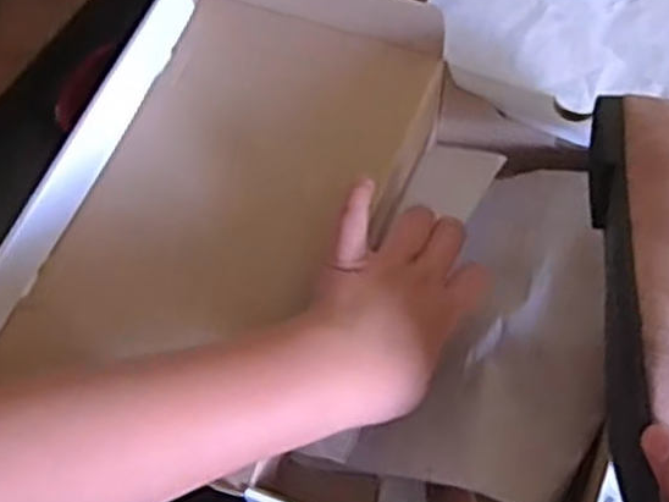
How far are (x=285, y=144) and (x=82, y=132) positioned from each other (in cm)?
11.6

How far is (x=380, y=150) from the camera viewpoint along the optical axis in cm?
54.1

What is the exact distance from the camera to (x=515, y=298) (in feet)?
1.74

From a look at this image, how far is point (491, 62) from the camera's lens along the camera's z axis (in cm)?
65.7

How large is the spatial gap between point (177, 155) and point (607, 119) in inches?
9.68

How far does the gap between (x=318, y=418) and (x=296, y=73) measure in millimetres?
242

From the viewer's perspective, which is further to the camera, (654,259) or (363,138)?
(363,138)

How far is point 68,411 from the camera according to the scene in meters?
0.36

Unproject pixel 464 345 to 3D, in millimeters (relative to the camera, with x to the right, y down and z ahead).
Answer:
(74, 54, 527)

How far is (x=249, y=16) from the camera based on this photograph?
1.939 ft

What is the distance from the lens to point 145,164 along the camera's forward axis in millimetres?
550

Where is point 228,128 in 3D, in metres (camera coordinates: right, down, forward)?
(-0.063, -0.073, 0.561)

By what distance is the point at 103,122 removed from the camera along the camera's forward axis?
53.4 centimetres

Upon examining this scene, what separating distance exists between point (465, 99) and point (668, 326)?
0.26 m

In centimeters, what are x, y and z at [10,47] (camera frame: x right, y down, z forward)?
(-34.9, -21.9, 101.2)

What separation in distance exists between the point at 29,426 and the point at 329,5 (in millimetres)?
334

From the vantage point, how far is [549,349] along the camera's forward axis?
0.51 metres

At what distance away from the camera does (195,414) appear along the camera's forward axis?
0.39 m

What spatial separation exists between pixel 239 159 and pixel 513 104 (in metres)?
0.18
